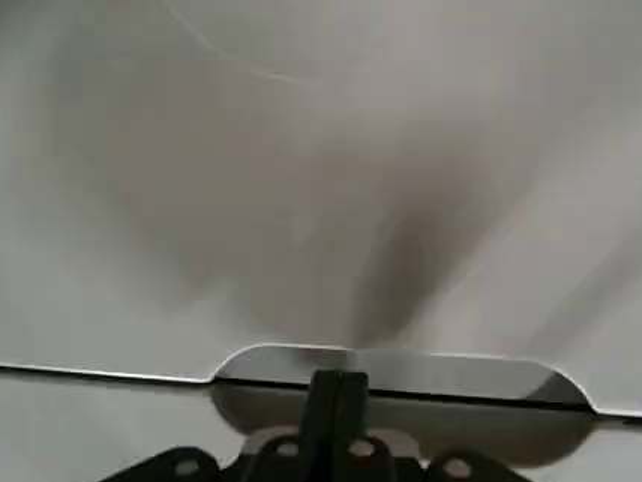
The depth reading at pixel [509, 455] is 15.4 cm.
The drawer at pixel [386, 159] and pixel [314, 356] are 6.1 cm apart.
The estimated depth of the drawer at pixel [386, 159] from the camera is 16.9 cm.
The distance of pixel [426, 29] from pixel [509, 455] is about 12.3 cm.
